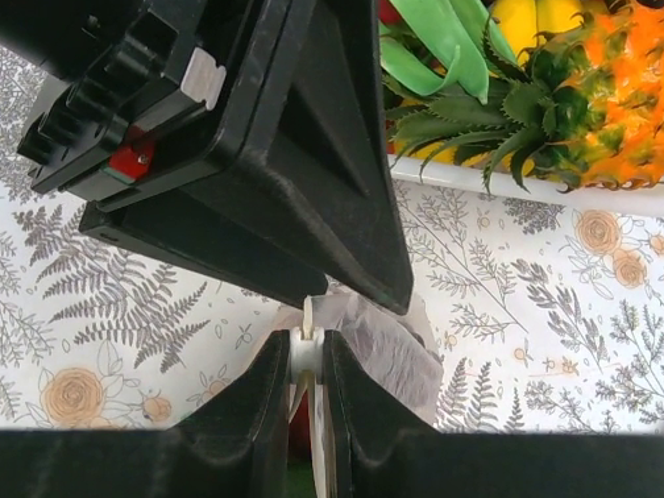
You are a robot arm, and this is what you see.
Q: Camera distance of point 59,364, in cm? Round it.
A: 35 cm
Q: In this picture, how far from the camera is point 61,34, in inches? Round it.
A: 4 in
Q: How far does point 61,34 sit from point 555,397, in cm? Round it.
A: 41 cm
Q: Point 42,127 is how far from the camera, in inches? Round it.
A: 4 in
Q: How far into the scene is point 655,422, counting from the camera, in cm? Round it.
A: 41 cm
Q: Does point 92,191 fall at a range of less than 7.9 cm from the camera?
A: No
